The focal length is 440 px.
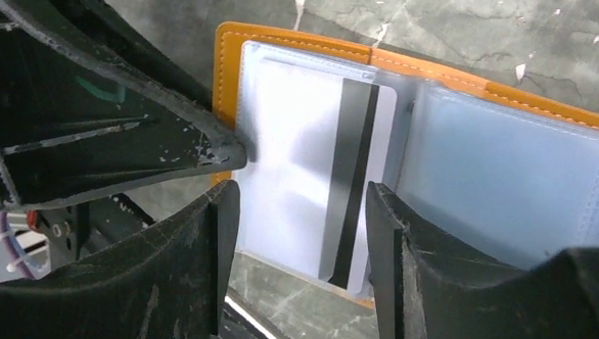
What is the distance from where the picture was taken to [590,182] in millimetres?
116

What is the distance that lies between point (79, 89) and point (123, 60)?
0.059 ft

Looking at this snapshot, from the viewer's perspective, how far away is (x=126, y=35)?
168 mm

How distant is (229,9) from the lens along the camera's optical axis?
0.632ft

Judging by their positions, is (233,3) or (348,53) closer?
(348,53)

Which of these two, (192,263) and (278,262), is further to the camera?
(278,262)

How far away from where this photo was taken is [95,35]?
16.2 cm

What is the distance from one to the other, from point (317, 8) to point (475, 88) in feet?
0.222

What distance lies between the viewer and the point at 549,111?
0.123 metres

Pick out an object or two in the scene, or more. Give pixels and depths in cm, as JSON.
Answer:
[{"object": "striped card", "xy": [328, 160], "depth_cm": 16.4}]

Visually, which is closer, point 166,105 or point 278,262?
point 166,105

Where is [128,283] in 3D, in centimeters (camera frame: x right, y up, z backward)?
(-2.6, -1.7, -7.0)

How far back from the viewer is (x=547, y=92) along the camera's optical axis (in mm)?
126

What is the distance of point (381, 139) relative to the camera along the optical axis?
15.0 centimetres

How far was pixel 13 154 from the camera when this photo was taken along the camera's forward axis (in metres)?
0.153

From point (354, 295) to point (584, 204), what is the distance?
0.094 meters

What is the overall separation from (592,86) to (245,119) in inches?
4.66

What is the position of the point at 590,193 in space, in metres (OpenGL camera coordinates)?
(0.079, -0.007, -0.116)
